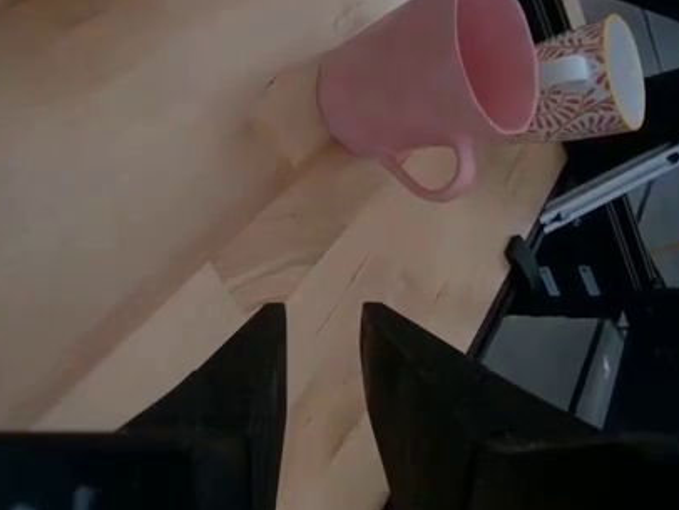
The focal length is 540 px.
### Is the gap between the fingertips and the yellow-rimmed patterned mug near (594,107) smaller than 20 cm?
no

